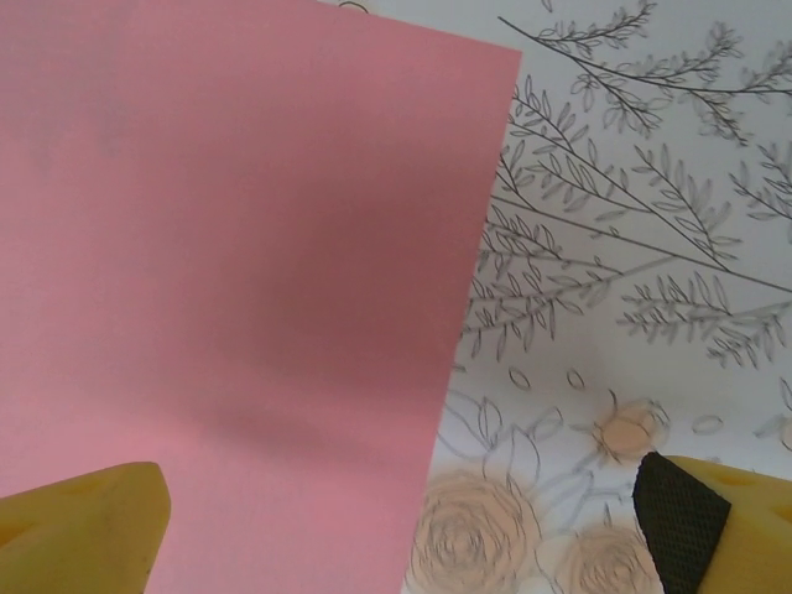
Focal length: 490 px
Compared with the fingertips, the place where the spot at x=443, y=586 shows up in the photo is lower.
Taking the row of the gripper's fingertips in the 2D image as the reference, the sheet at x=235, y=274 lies above it.
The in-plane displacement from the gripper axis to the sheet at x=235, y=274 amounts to 1.8 in left and 0.9 in up.
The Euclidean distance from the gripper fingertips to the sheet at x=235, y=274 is 2.8 in.
